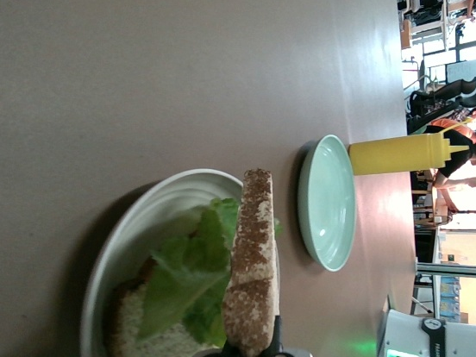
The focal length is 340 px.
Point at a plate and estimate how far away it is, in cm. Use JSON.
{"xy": [326, 200], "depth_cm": 53.3}
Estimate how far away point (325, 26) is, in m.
0.57
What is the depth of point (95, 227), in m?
0.20
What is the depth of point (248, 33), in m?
0.36
